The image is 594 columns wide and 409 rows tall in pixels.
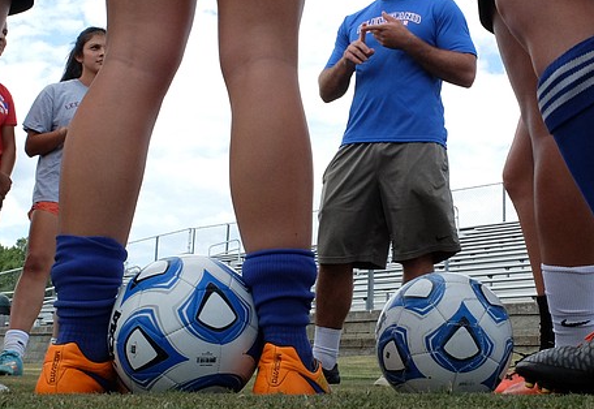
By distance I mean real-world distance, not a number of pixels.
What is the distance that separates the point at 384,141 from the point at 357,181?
0.24m

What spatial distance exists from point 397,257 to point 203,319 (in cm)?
229

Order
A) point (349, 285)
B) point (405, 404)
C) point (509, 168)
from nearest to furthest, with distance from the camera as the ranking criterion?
point (405, 404) → point (509, 168) → point (349, 285)

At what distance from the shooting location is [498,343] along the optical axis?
2456mm

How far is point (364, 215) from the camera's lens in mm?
4202

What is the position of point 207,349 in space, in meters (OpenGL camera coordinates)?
(-0.20, -0.33, -2.00)

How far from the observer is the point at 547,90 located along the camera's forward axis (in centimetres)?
156

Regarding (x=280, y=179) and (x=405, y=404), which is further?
(x=280, y=179)

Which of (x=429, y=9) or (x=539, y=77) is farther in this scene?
(x=429, y=9)

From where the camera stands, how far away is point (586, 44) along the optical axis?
1.49 metres

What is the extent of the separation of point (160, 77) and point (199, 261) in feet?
1.52

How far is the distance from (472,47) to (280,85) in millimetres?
2444

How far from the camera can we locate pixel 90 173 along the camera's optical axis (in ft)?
6.73

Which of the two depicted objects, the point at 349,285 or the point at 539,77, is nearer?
the point at 539,77

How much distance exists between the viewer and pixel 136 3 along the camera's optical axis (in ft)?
7.01

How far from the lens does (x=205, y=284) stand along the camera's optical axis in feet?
6.80

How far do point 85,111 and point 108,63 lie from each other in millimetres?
136

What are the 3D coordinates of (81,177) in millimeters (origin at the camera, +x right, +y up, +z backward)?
(-500, 63, -2054)

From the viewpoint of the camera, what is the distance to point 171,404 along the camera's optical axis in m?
1.50

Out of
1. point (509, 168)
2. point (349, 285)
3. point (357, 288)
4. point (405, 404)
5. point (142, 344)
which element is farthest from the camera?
point (357, 288)

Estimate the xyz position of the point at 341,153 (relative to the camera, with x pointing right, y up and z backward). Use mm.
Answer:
(228, 260, -4385)

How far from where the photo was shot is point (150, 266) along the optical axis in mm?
2193

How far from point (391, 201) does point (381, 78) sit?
632 mm
